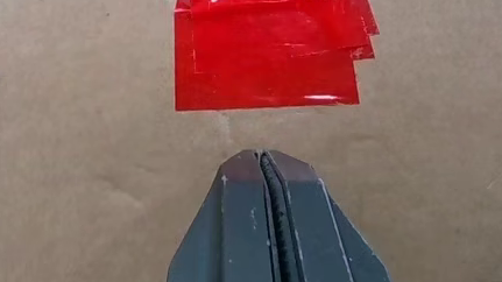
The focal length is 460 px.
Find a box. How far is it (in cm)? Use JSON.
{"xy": [465, 164], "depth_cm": 10.5}
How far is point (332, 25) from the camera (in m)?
0.120
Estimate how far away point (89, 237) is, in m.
0.098
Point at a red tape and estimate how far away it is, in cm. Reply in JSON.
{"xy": [273, 27], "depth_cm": 12.0}
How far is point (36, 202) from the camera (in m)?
0.102
